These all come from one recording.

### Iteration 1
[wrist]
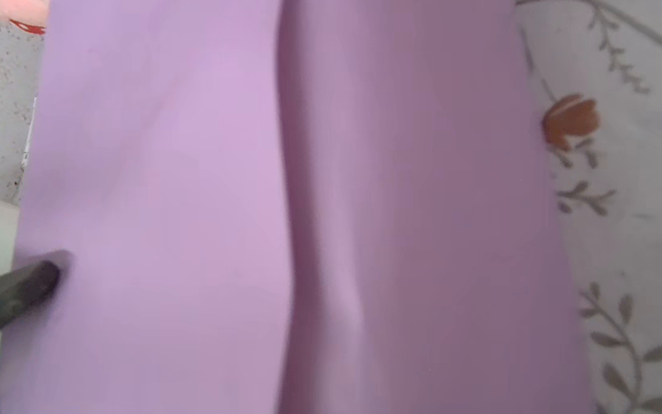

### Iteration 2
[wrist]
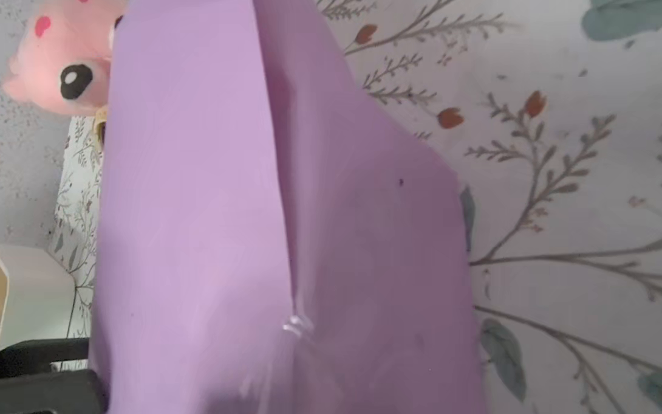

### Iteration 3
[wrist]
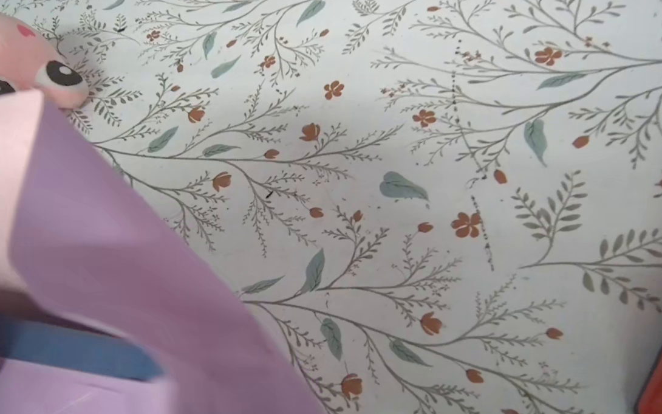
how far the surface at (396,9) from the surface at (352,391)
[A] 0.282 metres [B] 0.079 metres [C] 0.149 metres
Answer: [A]
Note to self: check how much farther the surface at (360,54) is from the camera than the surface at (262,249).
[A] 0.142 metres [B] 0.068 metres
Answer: [B]
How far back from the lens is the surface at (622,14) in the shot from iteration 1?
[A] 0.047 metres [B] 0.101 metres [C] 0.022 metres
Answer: [B]
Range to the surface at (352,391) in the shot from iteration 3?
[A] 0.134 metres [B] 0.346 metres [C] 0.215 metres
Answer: [C]
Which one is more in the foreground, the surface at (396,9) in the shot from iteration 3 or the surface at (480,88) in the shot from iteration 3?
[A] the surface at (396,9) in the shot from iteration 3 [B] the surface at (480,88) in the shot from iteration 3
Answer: [B]
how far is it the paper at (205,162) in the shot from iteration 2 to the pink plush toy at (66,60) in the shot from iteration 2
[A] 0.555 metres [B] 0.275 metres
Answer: [B]
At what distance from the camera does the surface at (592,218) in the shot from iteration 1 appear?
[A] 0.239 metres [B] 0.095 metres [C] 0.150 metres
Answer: [B]
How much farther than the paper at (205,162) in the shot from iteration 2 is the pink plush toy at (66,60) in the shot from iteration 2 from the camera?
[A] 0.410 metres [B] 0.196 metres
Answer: [B]
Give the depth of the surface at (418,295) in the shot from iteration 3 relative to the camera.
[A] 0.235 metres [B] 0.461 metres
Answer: [A]
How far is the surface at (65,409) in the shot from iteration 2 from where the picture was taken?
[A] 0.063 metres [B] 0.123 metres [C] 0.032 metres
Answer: [B]
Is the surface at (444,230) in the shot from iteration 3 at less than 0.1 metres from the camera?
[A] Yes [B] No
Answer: [B]
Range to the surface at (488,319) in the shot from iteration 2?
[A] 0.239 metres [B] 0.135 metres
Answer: [B]
